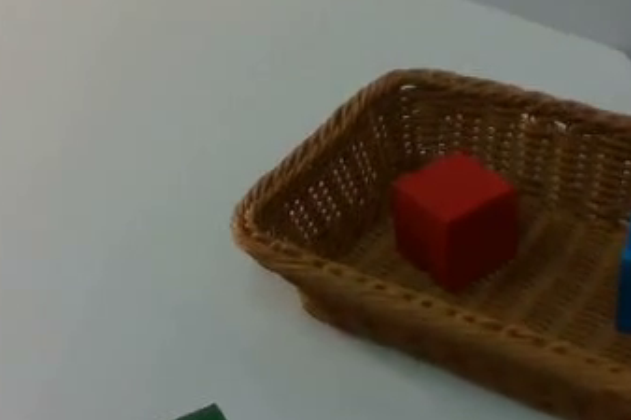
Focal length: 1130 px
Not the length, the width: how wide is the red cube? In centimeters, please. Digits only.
7.4
